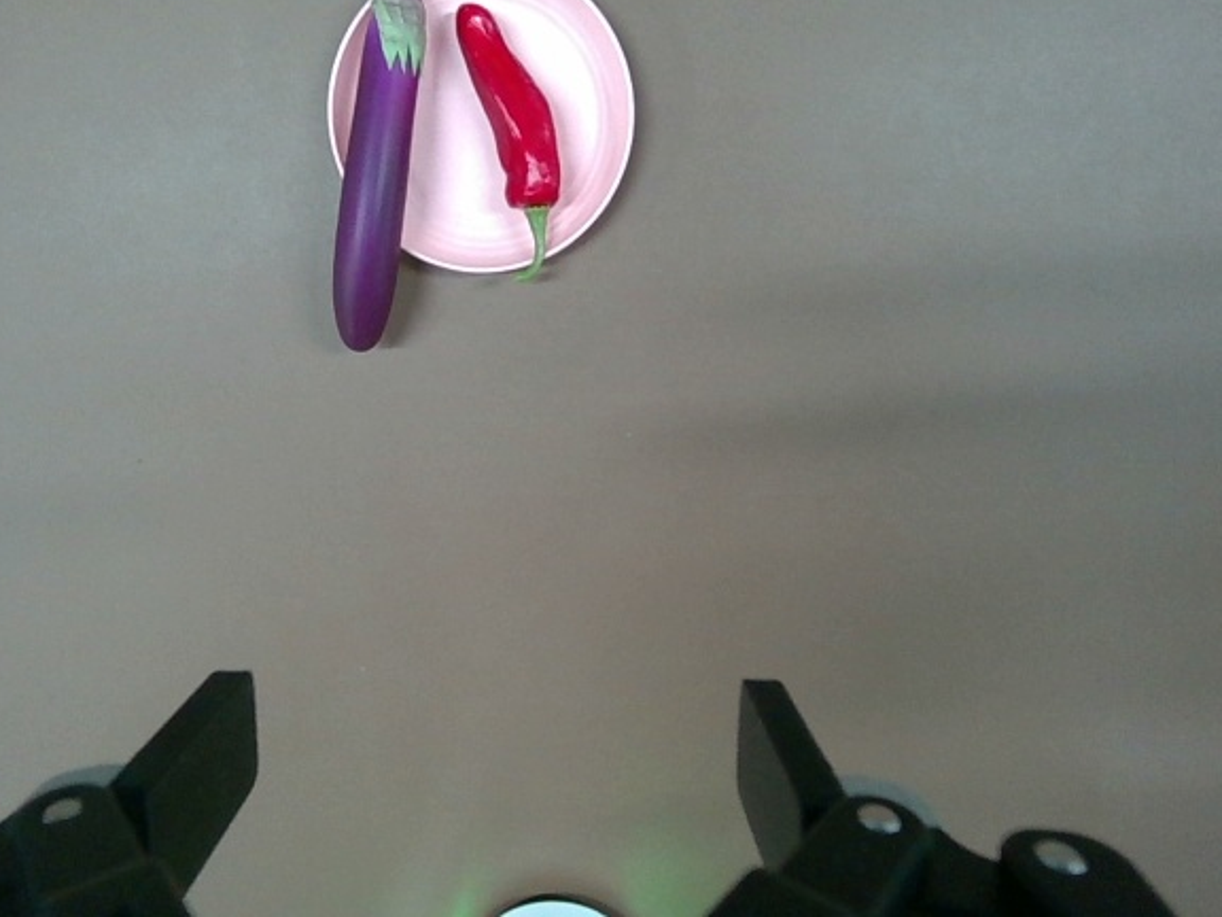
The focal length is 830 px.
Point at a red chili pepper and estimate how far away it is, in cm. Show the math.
Position in the image: (516, 109)
Opposite edges: (488, 12), (547, 242)
Size in pixels = √((547 − 488)² + (242 − 12)²) = 237 px
Actual size ≈ 14.7 cm
Depth = focal length × actual size / size in pixels = 830 × 14.7 / 237 = 51.5 cm
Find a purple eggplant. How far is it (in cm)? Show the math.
Position in the image: (395, 41)
Opposite edges: (349, 142), (410, 150)
Size in pixels = √((410 − 349)² + (150 − 142)²) = 62 px
Actual size ≈ 3.7 cm
Depth = focal length × actual size / size in pixels = 830 × 3.7 / 62 = 49.5 cm
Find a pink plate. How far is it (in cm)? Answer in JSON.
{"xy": [461, 226], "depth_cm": 56.4}
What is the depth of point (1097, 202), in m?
0.555
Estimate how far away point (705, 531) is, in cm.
61.7
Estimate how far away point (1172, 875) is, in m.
0.673
